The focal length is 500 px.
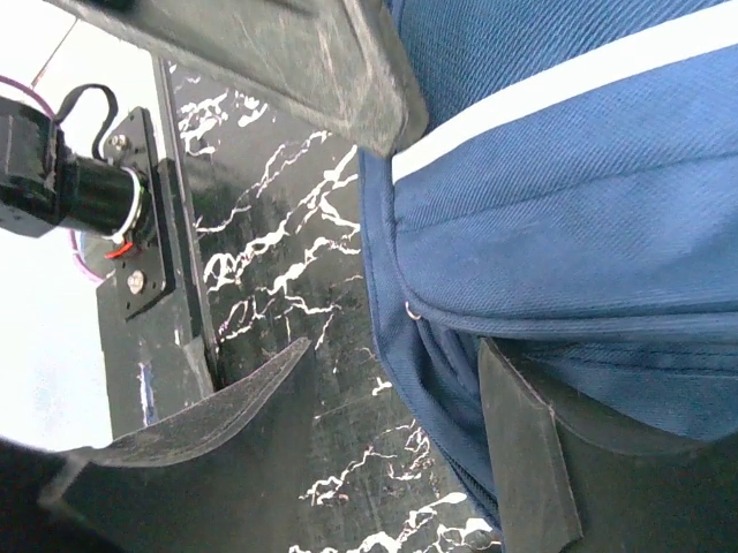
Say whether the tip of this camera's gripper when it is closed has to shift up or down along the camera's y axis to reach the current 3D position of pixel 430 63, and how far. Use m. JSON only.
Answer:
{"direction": "up", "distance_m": 0.075}

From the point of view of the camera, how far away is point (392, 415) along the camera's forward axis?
270 millimetres

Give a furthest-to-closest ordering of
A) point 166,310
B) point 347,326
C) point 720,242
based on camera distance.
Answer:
point 166,310
point 347,326
point 720,242

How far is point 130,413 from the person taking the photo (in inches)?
16.63

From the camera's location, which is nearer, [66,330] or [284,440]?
[284,440]

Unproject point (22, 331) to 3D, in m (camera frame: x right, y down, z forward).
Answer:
(-0.387, 0.062, 0.584)

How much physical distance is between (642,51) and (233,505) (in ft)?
0.366

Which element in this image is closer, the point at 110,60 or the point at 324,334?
the point at 324,334

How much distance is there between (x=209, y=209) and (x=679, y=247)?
1.184 ft

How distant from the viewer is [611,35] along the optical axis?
0.099 metres

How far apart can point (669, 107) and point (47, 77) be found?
759 millimetres

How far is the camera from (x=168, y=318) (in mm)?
413

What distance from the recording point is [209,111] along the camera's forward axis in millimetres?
422

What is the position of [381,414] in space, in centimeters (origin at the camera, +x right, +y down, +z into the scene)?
(0.7, 7.6, 27.4)

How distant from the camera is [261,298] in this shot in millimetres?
348

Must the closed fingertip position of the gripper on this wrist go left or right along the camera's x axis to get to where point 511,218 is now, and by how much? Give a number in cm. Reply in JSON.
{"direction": "right", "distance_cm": 3.2}

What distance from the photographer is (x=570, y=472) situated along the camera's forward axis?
2.63 inches

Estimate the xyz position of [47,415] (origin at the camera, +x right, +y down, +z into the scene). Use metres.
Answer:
(-0.316, 0.138, 0.512)

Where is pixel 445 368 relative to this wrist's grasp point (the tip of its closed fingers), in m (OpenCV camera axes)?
(0.024, 0.013, 0.027)

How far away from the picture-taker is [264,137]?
0.373 m

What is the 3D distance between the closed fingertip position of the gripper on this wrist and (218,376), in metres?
0.247

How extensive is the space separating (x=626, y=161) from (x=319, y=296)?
23.3cm

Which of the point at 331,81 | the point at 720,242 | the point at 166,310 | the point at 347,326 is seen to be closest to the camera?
the point at 720,242

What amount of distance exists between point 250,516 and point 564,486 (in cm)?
5.1

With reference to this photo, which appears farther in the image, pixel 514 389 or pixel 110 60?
pixel 110 60

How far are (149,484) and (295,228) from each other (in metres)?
0.292

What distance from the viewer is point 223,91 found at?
0.415 m
